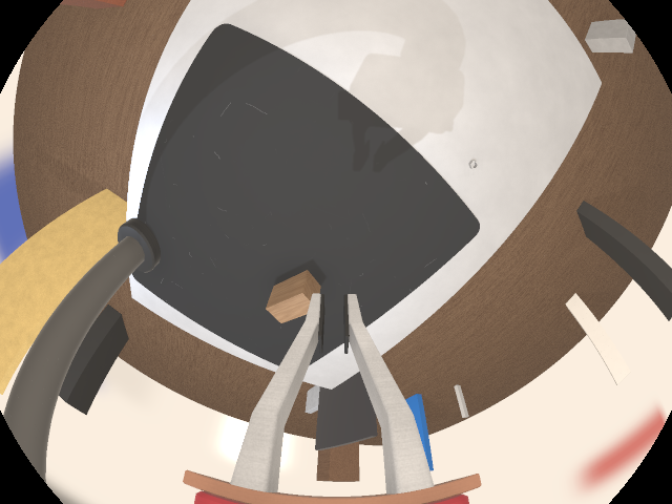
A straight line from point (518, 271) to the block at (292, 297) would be 170.7 centimetres long.
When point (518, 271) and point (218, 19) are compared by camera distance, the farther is point (518, 271).
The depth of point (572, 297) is 144.0 centimetres.
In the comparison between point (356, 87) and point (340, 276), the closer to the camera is point (356, 87).
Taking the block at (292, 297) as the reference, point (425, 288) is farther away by 4.9 centimetres.
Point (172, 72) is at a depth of 16.0 centimetres.
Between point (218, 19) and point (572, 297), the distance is 295.8 centimetres.
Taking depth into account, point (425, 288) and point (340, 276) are 12.4 centimetres apart.
